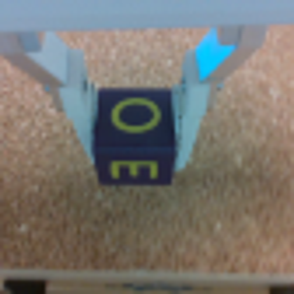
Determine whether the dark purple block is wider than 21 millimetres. yep
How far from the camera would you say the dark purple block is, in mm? about 163 millimetres
